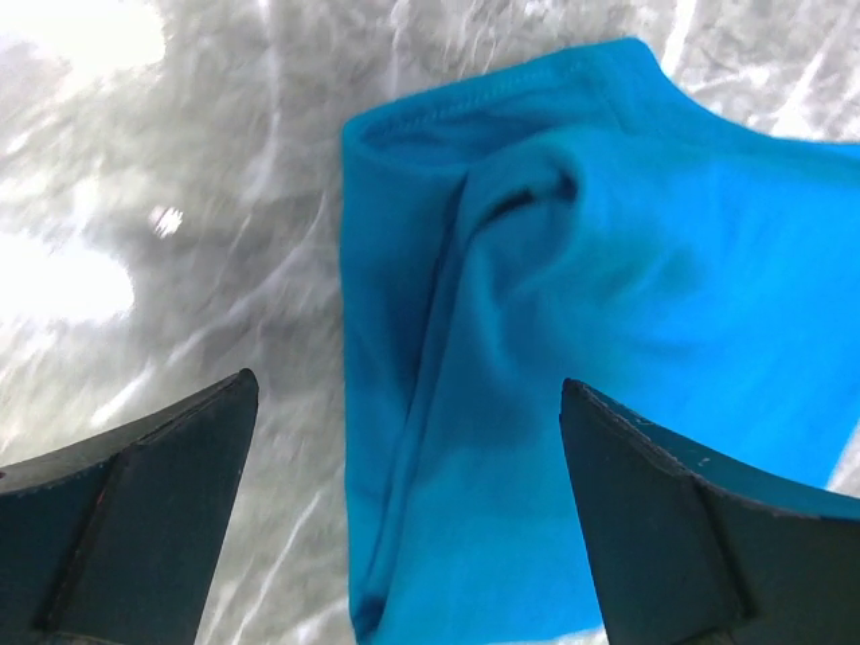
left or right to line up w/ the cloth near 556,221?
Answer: right
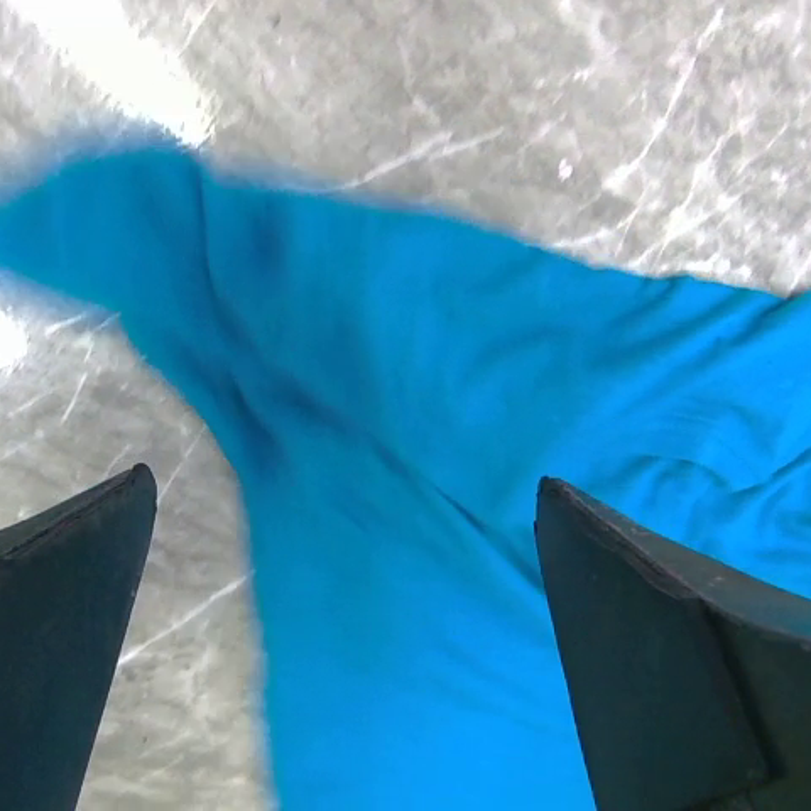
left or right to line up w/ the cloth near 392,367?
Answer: right
